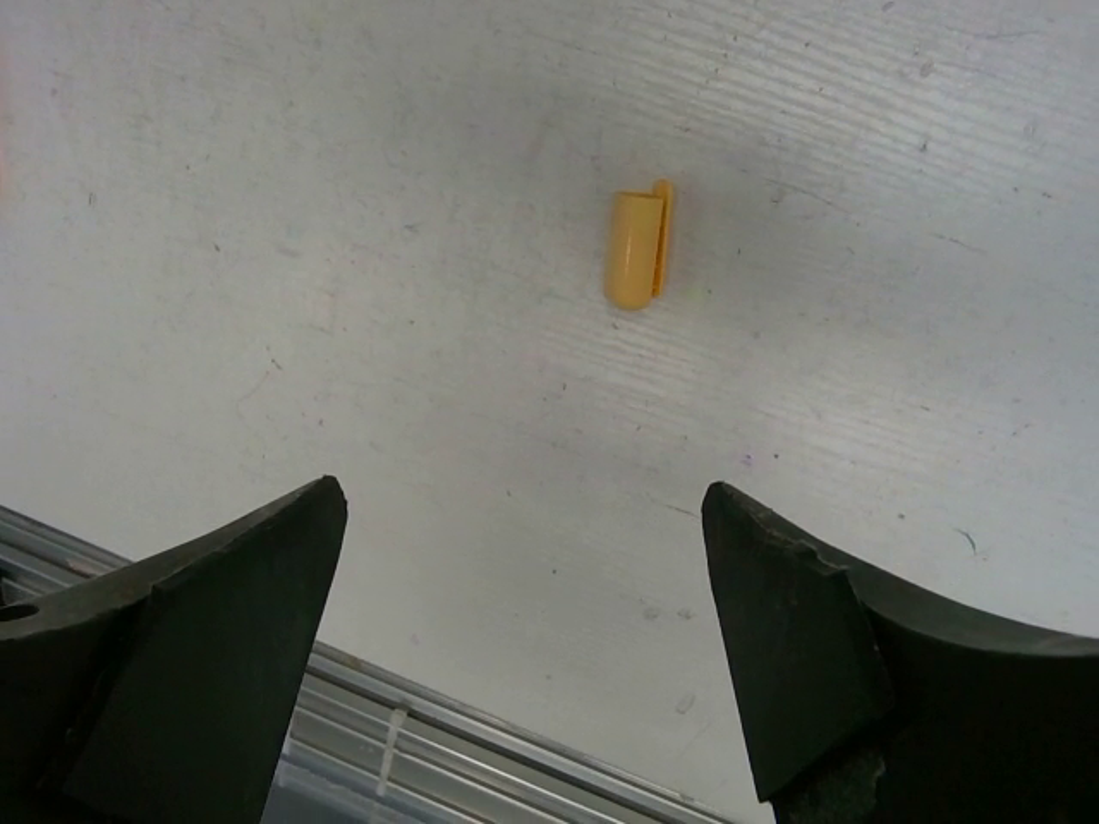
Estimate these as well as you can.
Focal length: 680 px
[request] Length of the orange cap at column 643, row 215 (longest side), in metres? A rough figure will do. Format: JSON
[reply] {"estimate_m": 0.04}
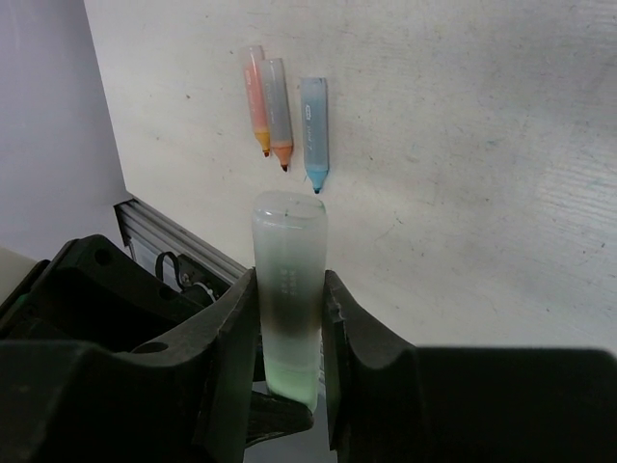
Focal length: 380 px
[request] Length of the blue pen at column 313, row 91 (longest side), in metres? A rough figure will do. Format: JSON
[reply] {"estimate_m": 0.10}
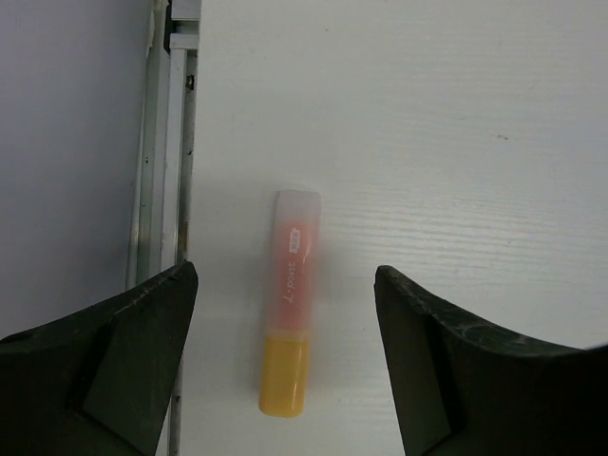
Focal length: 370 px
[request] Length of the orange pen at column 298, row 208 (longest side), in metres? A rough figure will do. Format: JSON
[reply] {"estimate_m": 0.12}
